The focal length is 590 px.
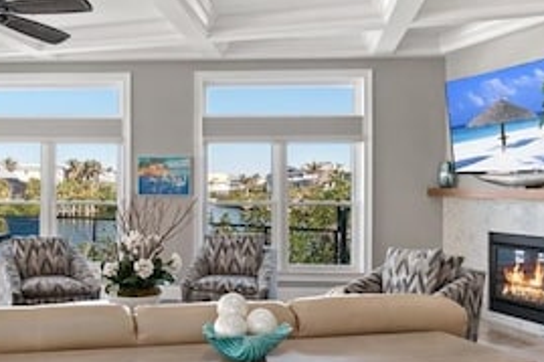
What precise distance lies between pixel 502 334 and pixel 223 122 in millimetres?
3467

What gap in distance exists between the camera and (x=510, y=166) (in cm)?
619

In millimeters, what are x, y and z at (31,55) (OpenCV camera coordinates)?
(-2634, -1380, 6043)

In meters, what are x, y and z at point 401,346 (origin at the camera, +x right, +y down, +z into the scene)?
(0.44, 0.61, 2.32)

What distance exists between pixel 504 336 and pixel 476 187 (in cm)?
151

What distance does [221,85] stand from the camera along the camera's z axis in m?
6.90

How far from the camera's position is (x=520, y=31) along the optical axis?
6.30 meters

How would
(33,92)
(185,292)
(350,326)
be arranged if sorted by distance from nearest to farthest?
(350,326) < (185,292) < (33,92)

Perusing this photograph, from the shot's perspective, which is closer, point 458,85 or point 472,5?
point 472,5

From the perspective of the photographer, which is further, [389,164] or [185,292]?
[389,164]

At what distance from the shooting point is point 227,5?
5.42m

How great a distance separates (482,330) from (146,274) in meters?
3.59

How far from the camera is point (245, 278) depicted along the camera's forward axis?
568 centimetres

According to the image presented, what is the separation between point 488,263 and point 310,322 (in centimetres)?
464

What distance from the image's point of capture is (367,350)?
224 centimetres

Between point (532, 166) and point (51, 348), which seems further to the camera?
point (532, 166)

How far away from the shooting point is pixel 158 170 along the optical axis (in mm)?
6660

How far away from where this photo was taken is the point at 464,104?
6.71 m

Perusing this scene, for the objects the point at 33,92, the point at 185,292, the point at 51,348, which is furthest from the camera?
the point at 33,92

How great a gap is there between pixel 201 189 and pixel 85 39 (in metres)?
2.11

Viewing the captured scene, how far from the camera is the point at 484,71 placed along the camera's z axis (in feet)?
21.8

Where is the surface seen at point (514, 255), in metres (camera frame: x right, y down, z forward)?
(2.23, 0.73, 6.37)

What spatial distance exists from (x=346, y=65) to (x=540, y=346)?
3.38 m
